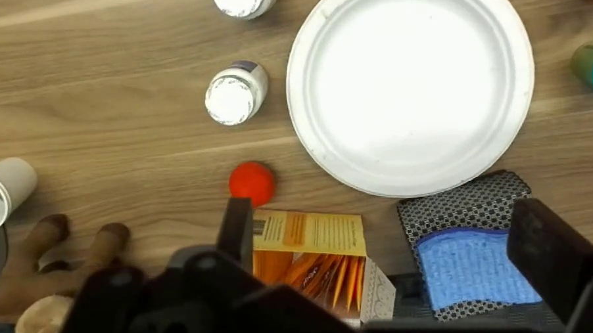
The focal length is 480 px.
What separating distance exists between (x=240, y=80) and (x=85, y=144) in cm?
21.6

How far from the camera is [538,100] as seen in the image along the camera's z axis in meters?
0.448

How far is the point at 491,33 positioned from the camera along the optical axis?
16.67 inches

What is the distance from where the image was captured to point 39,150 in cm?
50.4

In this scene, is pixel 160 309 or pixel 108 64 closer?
pixel 160 309

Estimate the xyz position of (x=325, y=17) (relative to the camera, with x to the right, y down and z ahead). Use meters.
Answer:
(0.026, -0.132, 0.423)

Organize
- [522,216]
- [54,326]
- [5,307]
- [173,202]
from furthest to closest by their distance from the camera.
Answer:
1. [173,202]
2. [5,307]
3. [54,326]
4. [522,216]

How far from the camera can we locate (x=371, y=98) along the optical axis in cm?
45.7

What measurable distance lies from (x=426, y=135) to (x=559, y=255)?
34.1 centimetres

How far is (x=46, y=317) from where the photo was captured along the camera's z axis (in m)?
0.405

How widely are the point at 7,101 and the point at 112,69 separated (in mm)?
120

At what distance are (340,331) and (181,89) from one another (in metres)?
0.416

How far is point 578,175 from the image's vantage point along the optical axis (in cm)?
46.9

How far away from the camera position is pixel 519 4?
42.0 cm

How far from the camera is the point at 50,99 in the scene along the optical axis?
1.590 ft

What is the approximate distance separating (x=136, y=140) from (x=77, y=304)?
414 millimetres

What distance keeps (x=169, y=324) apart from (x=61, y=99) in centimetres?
43.8

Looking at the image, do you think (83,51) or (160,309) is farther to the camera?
(83,51)

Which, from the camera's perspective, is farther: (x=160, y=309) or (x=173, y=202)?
(x=173, y=202)

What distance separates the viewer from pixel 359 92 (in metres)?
0.456

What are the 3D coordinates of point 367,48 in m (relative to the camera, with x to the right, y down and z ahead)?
(0.066, -0.109, 0.441)

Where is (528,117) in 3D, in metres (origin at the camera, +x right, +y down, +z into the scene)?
(0.218, -0.046, 0.454)

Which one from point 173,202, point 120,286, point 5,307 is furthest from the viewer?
point 173,202
